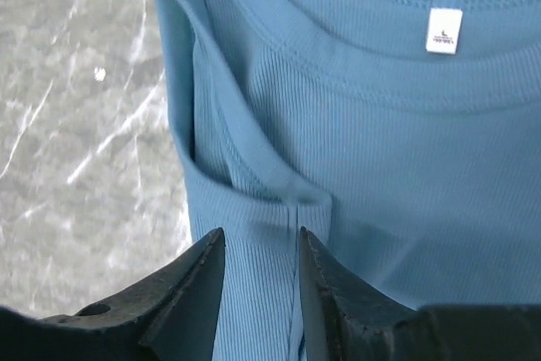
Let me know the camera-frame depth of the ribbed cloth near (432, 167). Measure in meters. roughly 0.163 meters
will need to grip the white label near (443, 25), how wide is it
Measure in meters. roughly 0.012 meters
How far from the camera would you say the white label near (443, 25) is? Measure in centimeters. roughly 15.4 centimeters
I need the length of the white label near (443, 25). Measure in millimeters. roughly 17 millimeters
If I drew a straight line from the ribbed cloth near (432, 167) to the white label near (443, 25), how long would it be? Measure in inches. roughly 2.2 inches
